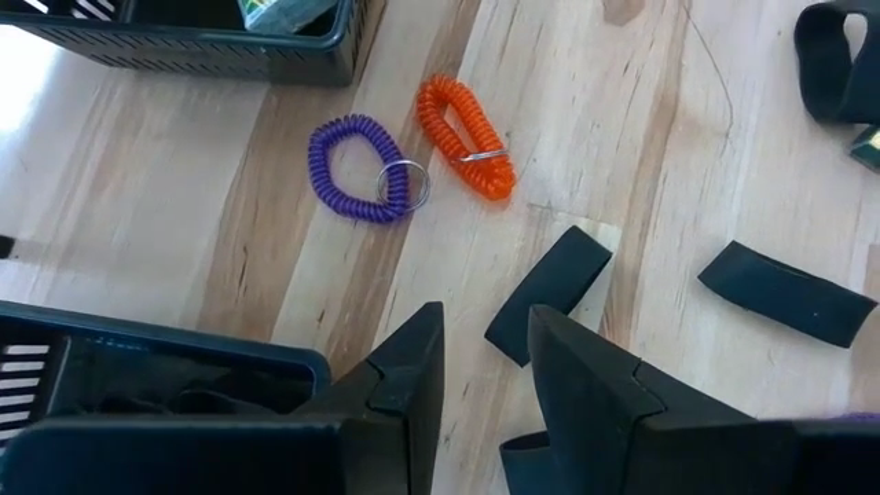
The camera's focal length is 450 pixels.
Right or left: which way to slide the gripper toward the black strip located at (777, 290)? Right
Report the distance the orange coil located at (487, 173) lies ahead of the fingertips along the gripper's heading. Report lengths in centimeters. 8.9 centimeters
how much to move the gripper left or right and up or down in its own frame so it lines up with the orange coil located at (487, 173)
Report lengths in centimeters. Right by 0.8 centimeters, then up by 2.2 centimeters
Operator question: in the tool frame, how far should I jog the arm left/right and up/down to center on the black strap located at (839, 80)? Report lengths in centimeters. Right by 14.8 centimeters, then up by 5.9 centimeters
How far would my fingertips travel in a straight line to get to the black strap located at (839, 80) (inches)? 7.3 inches
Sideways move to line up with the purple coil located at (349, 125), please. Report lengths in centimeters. Left by 5.3 centimeters
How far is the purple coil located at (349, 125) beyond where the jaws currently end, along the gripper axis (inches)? 4.4 inches
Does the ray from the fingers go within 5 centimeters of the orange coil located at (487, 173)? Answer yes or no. Yes
